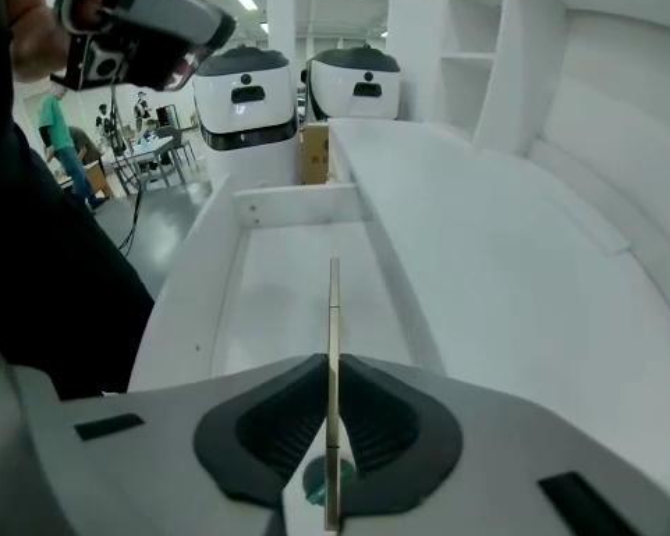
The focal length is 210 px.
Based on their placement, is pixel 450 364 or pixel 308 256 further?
pixel 308 256

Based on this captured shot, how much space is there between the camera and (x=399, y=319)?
29.0 centimetres

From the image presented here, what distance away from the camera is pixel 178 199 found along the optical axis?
2012 millimetres

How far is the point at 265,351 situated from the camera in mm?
256

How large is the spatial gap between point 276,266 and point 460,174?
37.0 cm

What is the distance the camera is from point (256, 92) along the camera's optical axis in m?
0.800

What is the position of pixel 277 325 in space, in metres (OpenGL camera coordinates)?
(-0.078, -0.080, -0.281)

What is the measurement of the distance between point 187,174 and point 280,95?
2462 mm

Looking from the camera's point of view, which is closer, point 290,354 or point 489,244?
point 489,244

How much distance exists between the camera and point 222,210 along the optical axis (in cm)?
31.2

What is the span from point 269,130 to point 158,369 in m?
1.180

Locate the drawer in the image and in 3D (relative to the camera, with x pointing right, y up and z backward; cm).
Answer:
(289, 269), at (-7.7, -0.3, -34.5)

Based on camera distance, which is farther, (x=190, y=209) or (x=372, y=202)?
(x=190, y=209)

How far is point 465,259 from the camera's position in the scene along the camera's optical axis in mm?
188

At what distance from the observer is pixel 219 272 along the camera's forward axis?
296 mm

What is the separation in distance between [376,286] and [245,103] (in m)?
1.097

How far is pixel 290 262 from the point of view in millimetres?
354

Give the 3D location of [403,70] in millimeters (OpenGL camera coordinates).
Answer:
(482, 1361, -1060)

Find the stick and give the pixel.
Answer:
[333, 325]
